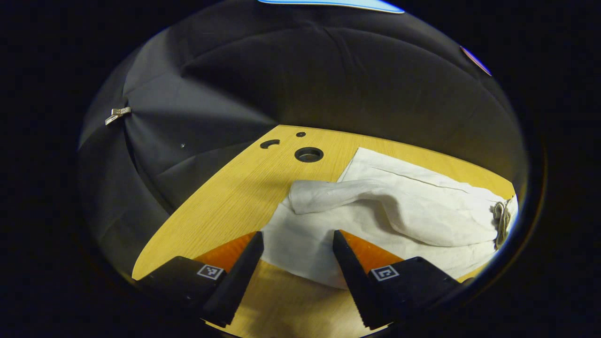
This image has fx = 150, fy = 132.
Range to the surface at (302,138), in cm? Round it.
I'd say 30 centimetres.
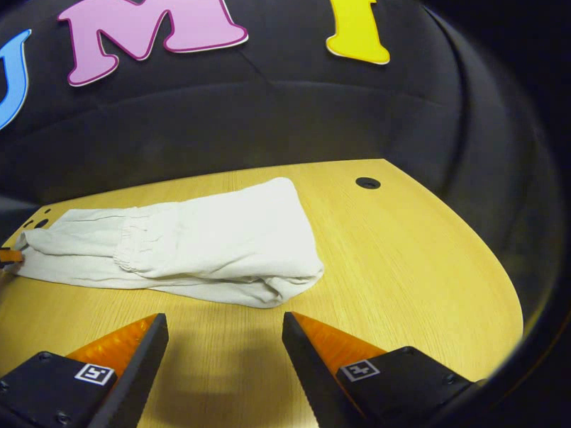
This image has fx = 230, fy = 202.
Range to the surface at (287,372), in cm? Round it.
I'd say 17 centimetres.
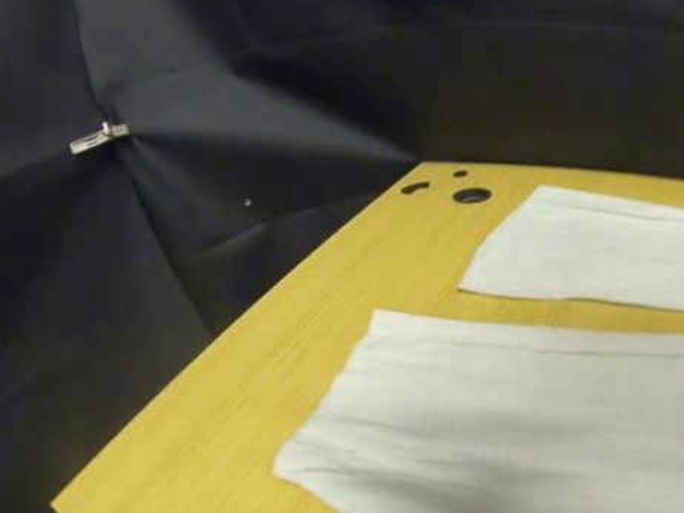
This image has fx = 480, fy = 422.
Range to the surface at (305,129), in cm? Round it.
I'd say 75 centimetres.
